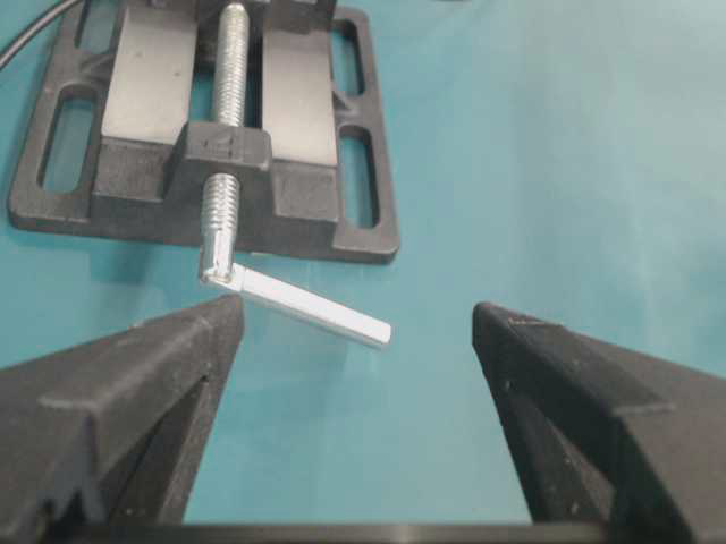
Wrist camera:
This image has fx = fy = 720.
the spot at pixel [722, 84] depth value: 0.502 m
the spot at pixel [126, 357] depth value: 0.117 m
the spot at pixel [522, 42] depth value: 0.460 m
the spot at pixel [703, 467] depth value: 0.089 m
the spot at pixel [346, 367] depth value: 0.285 m
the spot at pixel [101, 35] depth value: 0.365 m
